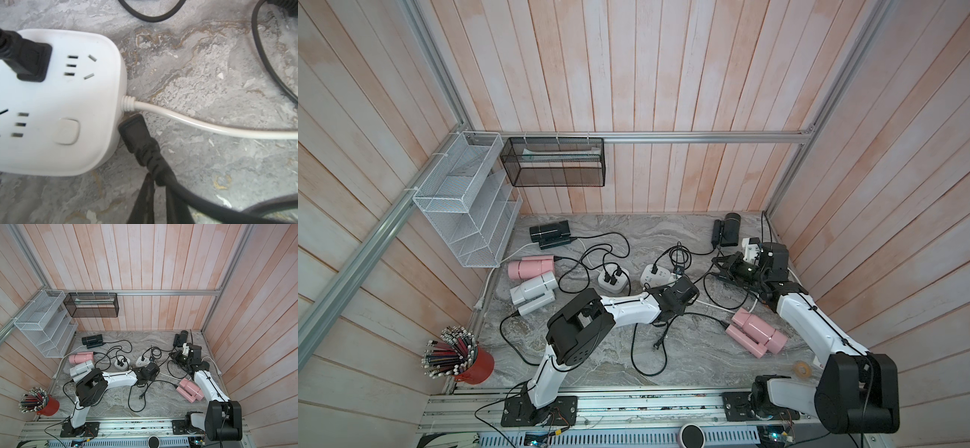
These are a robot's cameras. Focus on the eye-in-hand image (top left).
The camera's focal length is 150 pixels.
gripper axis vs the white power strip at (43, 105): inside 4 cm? No.
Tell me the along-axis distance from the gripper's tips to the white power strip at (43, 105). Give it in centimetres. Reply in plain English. The white power strip at (43, 105) is 2 cm ahead.
